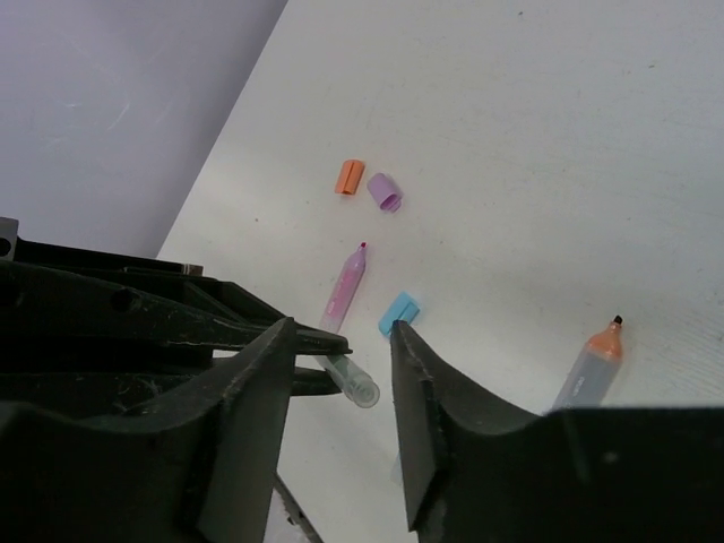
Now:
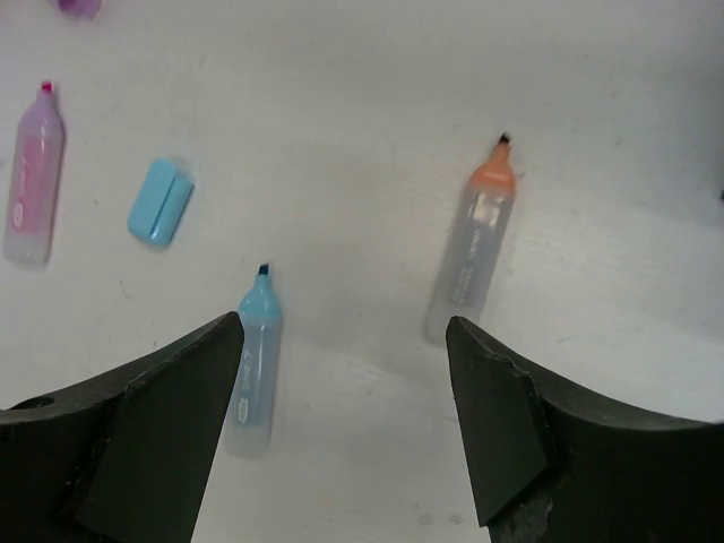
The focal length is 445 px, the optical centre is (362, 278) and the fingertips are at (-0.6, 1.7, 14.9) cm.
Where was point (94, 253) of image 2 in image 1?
[358, 336]
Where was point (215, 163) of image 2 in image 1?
[434, 299]
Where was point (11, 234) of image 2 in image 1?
[325, 316]
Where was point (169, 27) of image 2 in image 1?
[429, 221]
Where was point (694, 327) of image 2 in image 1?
out of view
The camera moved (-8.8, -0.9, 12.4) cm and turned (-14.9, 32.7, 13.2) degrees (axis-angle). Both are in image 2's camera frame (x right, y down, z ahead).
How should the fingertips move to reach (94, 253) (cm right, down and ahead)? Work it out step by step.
Same point in image 1: (358, 336)
Lens distortion: small, but the shift is too small to rely on once the turn is undone
Depth ≈ 25.6 cm
Right of the camera ≈ -15.6 cm
Down from the camera ≈ -1.4 cm
From the fingertips = (right, down, depth) - fingertips = (-15.6, -1.4, 25.6) - (-0.6, 1.7, 14.9) = (-15.0, -3.1, 10.7) cm
Between the fingers? no
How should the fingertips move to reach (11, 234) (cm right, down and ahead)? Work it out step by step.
Same point in image 1: (325, 316)
Lens distortion: small
With the camera's turn undone = (325, 316) rotated by (14.9, -32.7, -13.2) degrees = (18, 237)
Shift in x = 18 - 11 = 7 px, too small to triangulate
Depth ≈ 25.0 cm
Right of the camera ≈ -20.0 cm
Down from the camera ≈ -2.5 cm
From the fingertips = (right, down, depth) - fingertips = (-20.0, -2.5, 25.0) - (-0.6, 1.7, 14.9) = (-19.4, -4.2, 10.1) cm
Between the fingers? no
